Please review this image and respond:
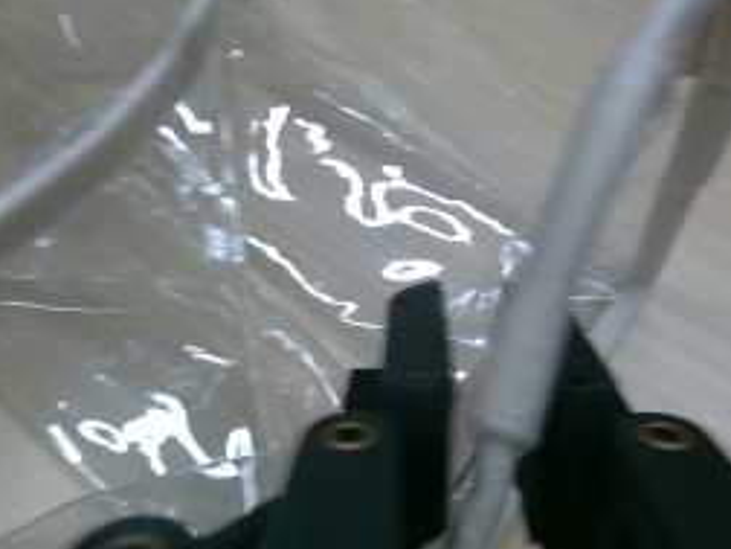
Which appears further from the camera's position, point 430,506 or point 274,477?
point 274,477

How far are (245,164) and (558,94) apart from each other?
0.15 metres

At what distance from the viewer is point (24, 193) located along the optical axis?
0.994 ft

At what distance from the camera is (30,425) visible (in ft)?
0.83

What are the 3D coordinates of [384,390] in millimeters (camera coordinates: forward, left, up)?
(79, -3, -15)

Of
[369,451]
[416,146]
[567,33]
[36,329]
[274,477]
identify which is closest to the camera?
[369,451]

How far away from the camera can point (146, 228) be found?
0.29 meters

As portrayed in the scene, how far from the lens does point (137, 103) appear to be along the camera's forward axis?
322 mm

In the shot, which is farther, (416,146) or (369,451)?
(416,146)

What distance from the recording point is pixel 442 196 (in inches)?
11.13

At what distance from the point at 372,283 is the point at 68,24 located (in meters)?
0.23

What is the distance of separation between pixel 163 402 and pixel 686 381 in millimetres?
204

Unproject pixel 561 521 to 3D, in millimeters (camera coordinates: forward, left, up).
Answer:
(79, -25, -32)

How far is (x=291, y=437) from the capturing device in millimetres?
240

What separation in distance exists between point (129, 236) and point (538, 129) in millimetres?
193

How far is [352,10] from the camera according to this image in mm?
341

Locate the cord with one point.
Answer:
(587,219)

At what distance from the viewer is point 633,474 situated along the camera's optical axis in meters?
0.06
